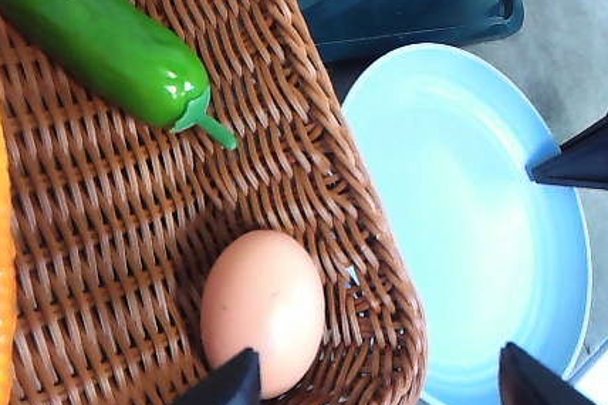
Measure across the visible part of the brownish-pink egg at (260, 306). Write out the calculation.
Actual size ~ 4.7 cm
Edges: (207, 274), (320, 343)
Size in the image = sqrt((320 - 207)**2 + (343 - 274)**2) = 132 px
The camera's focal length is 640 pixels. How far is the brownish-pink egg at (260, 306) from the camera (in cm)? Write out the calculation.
Distance from the camera = focal length * actual size / size in the image = 640 * 4.7 / 132 = 22.8 cm
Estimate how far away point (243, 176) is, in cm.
25.4
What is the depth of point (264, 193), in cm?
25.3
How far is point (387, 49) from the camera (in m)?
0.36
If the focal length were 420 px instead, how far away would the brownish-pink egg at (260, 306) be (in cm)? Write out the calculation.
Distance from the camera = focal length * actual size / size in the image = 420 * 4.7 / 132 = 15.0 cm
